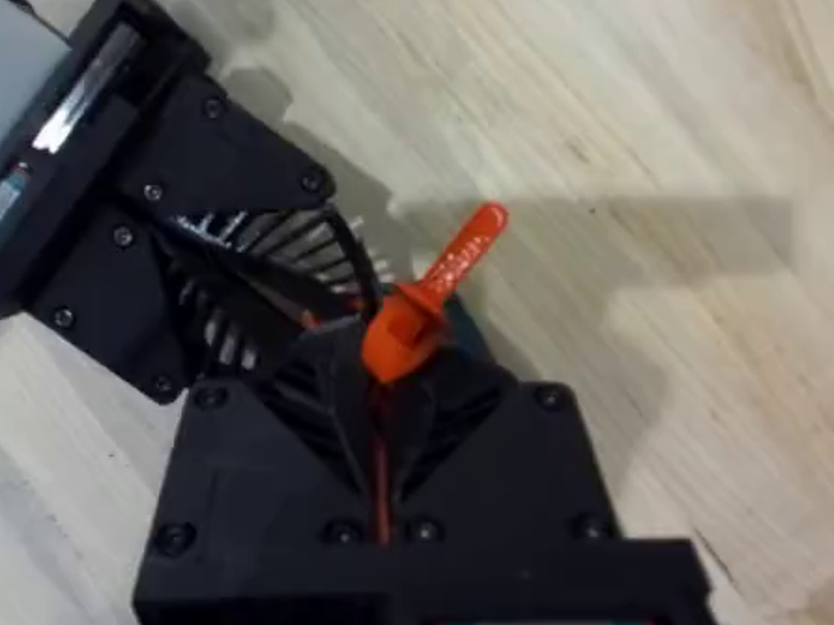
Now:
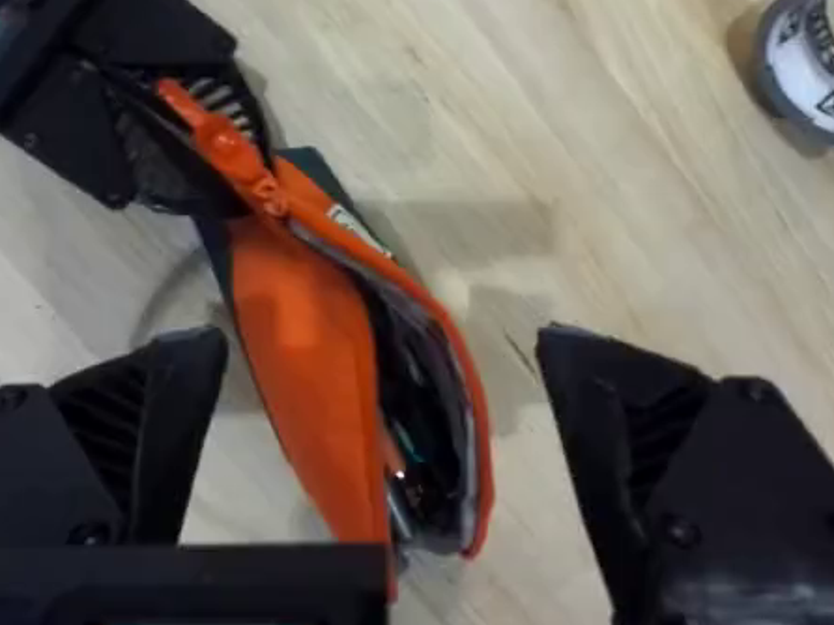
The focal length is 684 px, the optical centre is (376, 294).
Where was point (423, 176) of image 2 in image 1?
[585, 312]
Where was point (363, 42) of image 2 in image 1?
[508, 137]
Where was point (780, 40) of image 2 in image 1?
out of view
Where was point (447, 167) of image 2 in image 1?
[620, 300]
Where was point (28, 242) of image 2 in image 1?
[104, 380]
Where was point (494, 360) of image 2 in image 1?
hidden
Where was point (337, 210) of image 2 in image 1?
hidden
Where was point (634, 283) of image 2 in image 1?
out of view
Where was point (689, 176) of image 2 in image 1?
out of view
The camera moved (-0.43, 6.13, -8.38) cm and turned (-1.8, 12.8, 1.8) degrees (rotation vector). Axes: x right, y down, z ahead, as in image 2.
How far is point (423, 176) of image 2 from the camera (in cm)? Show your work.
Match in image 1: (585, 312)
Lens distortion: small
Without the rotation = (585, 312) rotated by (1.8, -12.8, -1.8) degrees = (426, 286)
Disparity in y = 286 − 176 = 110 px
Pixels from centre = 286 − 294 = -8 px
Depth = (focal length × move down − pixels from centre × move ahead) / disparity = (684 × 6.13 − (-8) × (-8.38)) / 110 = (4192.92 − 67.04) / 110 = 4125.88 / 110 = 37.5 cm
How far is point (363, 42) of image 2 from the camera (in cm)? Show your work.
Match in image 1: (508, 137)
Lens distortion: small
Without the rotation = (508, 137) rotated by (1.8, -12.8, -1.8) degrees = (349, 115)
Disparity in y = 115 − 42 = 73 px
Pixels from centre = 115 − 294 = -179 px
Depth = (focal length × move down − pixels from centre × move ahead) / disparity = (684 × 6.13 − (-179) × (-8.38)) / 73 = (4192.92 − 1500.02) / 73 = 2692.9 / 73 = 36.9 cm
